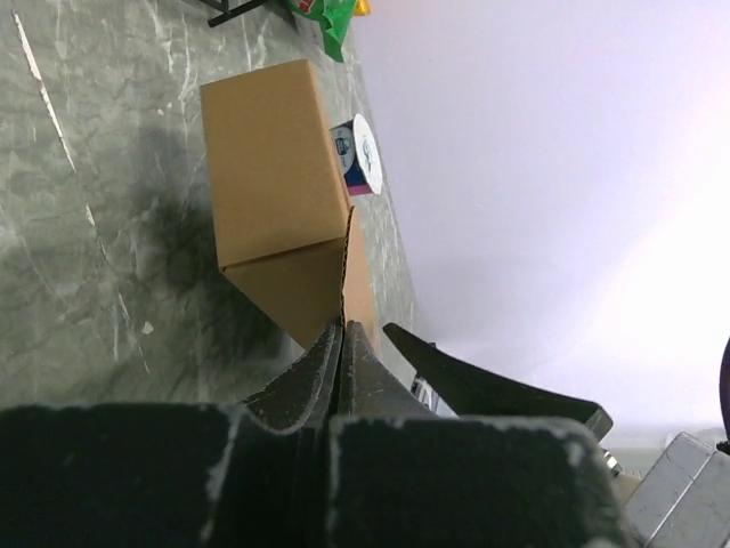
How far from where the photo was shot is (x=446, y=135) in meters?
0.744

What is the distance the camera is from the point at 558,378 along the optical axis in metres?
0.808

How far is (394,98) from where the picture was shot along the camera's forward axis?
0.749 meters

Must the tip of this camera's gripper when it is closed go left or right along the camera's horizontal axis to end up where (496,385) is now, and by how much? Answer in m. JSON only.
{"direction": "right", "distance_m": 0.069}

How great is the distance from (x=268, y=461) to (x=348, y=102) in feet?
2.031

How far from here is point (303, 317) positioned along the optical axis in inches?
8.81

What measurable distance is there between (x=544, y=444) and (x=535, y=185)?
0.764 m

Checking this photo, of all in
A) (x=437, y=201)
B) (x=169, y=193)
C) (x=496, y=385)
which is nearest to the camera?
(x=496, y=385)

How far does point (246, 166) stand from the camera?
18.6 centimetres

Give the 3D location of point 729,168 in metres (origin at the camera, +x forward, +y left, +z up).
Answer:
(0.654, -0.542, 0.160)

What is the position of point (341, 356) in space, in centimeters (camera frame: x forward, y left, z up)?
(11.0, 0.5, -2.0)

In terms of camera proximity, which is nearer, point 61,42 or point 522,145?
point 61,42

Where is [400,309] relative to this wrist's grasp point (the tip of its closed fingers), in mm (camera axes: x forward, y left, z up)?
(527, -62, -32)

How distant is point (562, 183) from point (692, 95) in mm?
208

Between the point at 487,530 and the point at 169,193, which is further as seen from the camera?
the point at 169,193

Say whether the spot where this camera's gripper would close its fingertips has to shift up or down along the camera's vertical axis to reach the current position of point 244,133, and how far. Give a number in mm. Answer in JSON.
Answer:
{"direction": "up", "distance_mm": 80}

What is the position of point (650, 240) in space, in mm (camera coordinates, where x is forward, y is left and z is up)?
(707, -459, 58)

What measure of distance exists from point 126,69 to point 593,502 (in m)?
0.268

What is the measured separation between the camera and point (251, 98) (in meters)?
0.198

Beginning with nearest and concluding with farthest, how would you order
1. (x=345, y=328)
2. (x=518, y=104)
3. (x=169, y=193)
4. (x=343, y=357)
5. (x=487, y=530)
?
(x=487, y=530) < (x=343, y=357) < (x=345, y=328) < (x=169, y=193) < (x=518, y=104)

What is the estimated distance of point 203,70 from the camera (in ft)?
0.959

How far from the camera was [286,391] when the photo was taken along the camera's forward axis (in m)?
0.086

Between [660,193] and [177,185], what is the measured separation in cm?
71.9

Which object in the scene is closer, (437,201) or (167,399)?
(167,399)

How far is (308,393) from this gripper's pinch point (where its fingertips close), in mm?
64

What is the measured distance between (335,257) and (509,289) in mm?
666

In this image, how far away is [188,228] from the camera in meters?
0.251
